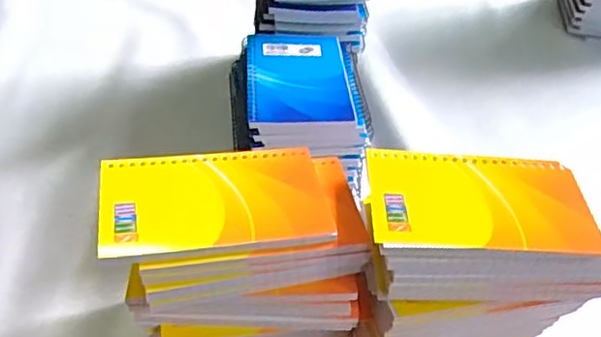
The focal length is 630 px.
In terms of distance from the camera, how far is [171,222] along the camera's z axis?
0.350 metres

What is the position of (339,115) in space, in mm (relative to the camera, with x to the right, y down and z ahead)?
(30, -40, 471)

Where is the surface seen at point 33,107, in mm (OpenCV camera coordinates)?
(-269, -61, 631)

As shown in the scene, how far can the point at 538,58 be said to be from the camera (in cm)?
80.6

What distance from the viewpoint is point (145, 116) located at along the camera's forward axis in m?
0.652

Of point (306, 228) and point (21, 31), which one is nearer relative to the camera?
point (306, 228)

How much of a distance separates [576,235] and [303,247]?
15.2 cm

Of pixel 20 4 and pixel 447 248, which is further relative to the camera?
pixel 20 4

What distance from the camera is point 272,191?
37.6 cm

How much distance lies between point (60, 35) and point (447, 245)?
582mm

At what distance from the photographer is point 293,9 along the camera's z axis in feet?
1.856

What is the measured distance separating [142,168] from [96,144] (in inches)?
9.68

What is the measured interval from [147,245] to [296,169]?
10.5cm

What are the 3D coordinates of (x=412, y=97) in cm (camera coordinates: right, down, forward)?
(12.6, -8.0, 70.6)

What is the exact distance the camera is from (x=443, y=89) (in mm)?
737

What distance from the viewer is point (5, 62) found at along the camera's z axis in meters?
0.696

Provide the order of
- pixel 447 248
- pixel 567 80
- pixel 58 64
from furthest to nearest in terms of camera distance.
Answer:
pixel 567 80 > pixel 58 64 > pixel 447 248

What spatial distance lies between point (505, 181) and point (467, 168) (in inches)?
0.93

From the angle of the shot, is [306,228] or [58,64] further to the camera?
[58,64]

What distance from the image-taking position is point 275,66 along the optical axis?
1.717 feet

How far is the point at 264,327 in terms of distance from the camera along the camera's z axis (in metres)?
0.373

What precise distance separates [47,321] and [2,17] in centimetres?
46.8

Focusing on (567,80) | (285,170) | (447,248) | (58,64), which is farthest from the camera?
(567,80)
